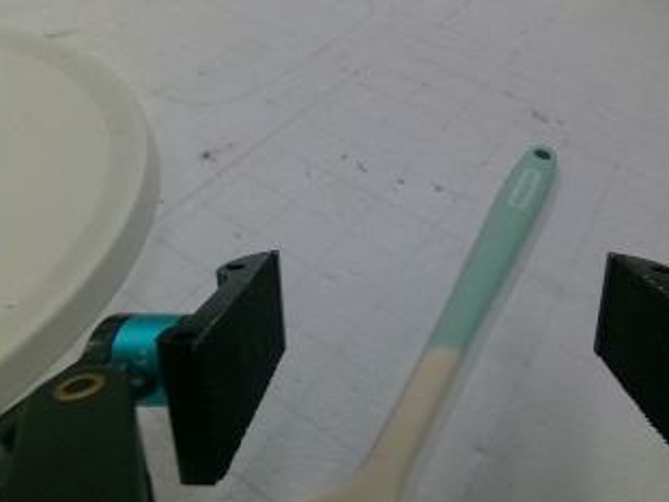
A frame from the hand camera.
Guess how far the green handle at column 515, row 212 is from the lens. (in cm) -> 17.1
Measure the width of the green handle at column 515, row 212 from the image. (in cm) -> 1.5
